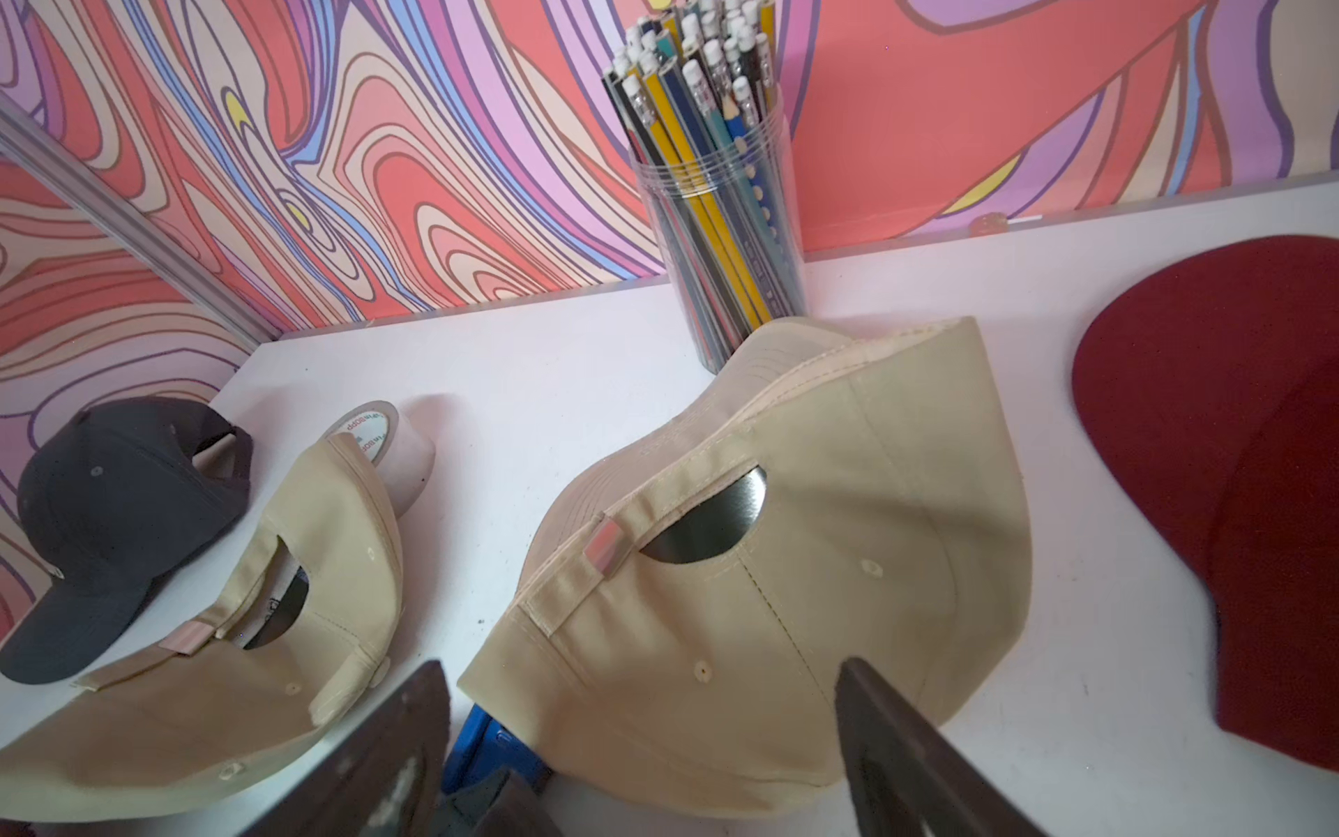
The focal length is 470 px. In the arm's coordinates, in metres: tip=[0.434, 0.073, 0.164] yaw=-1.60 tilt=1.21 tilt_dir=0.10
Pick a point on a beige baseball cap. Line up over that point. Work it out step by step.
Beige baseball cap: pixel (761, 580)
Where the gripper would land: (745, 767)
Gap right in the image ≈ 0.015 m
Gap up in the image ≈ 0.072 m
Image right, in the arm's axes = (cos(yaw), sin(yaw)) = (cos(-1.60), sin(-1.60)) = (-0.029, -1.000)
Image up, in the arm's axes = (-sin(yaw), cos(yaw)) = (1.000, -0.029)
Move = gap right × image right + gap up × image up = 0.015 × (-0.029, -1.000) + 0.072 × (1.000, -0.029) = (0.072, -0.017) m
Goal = tip + move = (0.434, 0.073) + (0.072, -0.017) = (0.506, 0.056) m
Distance to move = √(0.072² + (-0.017)²) = 0.074 m
Already lined up (within 0.02 m)? 0.074 ≥ 0.02, so no
